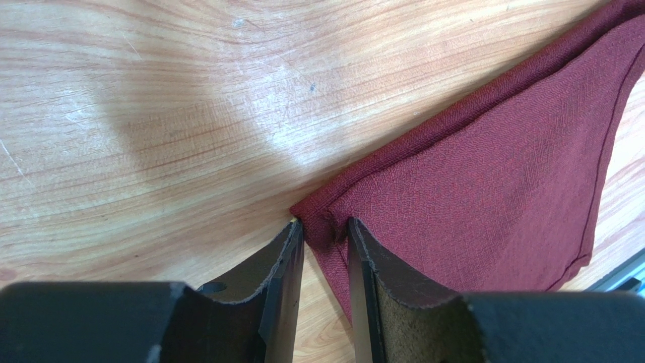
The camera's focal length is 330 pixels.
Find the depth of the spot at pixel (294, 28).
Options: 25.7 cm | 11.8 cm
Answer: 11.8 cm
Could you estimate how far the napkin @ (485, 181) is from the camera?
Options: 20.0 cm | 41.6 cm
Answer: 20.0 cm
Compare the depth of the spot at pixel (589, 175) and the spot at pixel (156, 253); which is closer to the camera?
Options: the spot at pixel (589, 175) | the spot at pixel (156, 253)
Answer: the spot at pixel (156, 253)
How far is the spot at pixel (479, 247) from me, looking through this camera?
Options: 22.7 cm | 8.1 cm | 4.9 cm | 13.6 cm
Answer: 22.7 cm
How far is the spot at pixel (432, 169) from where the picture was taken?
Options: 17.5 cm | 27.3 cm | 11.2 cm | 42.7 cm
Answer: 17.5 cm
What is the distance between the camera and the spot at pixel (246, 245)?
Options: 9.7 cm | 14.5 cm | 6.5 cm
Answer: 14.5 cm
